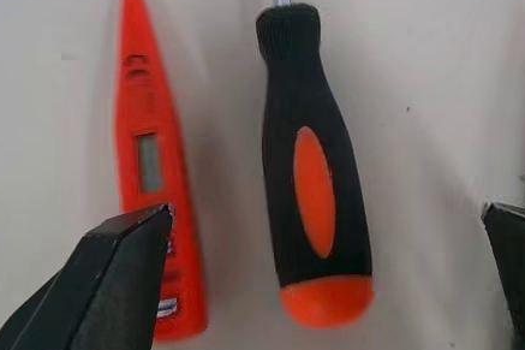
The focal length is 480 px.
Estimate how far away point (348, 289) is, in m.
0.099
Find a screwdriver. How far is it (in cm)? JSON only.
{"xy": [320, 236], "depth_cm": 10.0}
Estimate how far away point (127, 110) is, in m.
0.117
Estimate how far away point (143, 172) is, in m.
0.114
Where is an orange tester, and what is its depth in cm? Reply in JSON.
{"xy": [149, 137], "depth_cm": 11.6}
